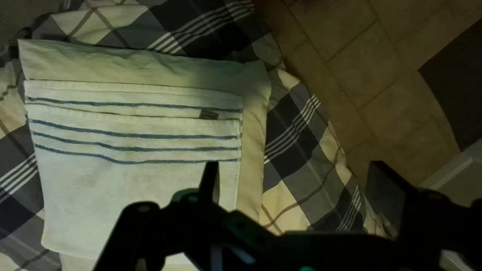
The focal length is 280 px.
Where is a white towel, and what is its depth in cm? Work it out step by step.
Location: (119, 158)
Opposite edges: (39, 168), (238, 175)
Size in pixels = √((238 - 39)² + (175 - 168)²) = 199 px
True size ≈ 37.6 cm
Depth = focal length · true size / size in pixels = 280 · 37.6 / 199 = 52.9 cm
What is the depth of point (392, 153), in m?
1.483
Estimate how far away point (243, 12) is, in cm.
65.4
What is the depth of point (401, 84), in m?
1.362
